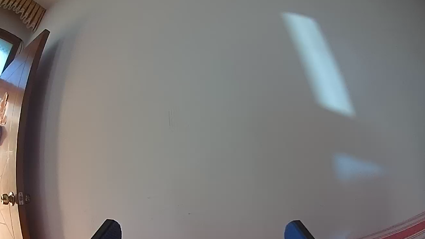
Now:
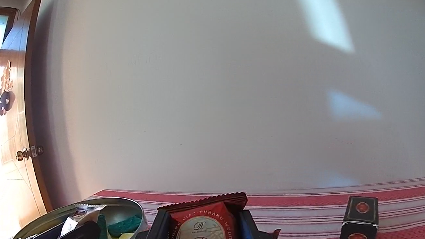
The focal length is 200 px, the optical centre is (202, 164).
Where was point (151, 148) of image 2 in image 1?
[156, 214]
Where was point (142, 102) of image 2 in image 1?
[148, 165]
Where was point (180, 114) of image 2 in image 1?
[189, 181]
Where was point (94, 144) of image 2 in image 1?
[89, 203]
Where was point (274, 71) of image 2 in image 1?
[284, 138]
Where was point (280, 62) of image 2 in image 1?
[290, 130]
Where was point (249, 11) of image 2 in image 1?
[260, 78]
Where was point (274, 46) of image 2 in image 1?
[284, 114]
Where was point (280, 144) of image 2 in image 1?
[291, 210]
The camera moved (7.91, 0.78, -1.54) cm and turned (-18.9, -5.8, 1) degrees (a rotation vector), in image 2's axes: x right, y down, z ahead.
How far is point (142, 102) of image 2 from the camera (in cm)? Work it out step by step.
Match in image 1: (148, 165)
Lens distortion: too large to triangulate
Depth: about 55.7 cm
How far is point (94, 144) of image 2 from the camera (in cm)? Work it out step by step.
Match in image 1: (89, 203)
Lens distortion: too large to triangulate
Depth: about 67.3 cm
